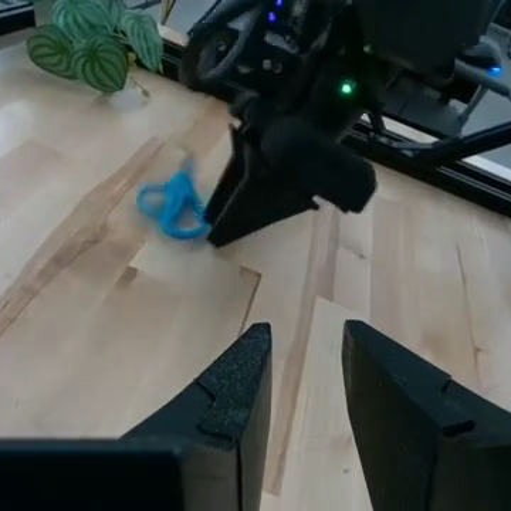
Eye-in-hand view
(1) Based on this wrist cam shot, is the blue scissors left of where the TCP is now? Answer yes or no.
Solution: yes
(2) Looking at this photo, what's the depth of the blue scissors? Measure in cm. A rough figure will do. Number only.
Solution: 37
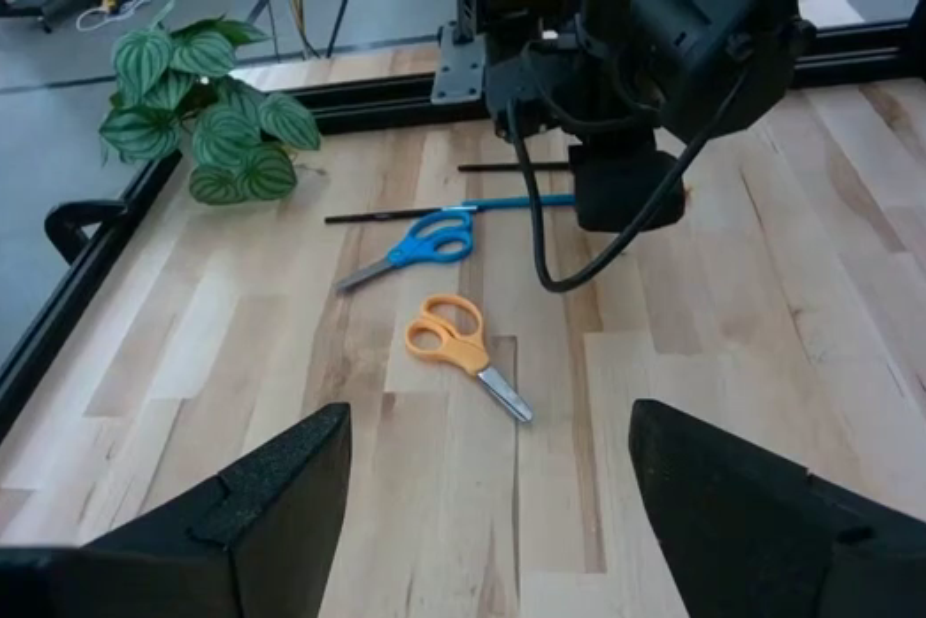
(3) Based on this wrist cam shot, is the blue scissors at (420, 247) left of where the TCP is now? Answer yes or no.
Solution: yes
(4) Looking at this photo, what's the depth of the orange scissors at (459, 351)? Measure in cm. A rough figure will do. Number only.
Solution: 38
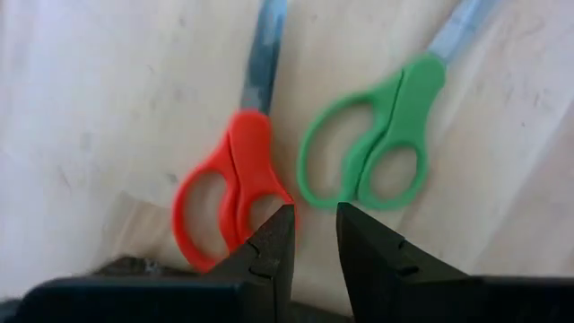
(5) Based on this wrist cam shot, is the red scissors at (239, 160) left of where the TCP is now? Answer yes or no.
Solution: yes
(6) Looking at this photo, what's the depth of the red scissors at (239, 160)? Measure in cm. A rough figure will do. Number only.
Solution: 12
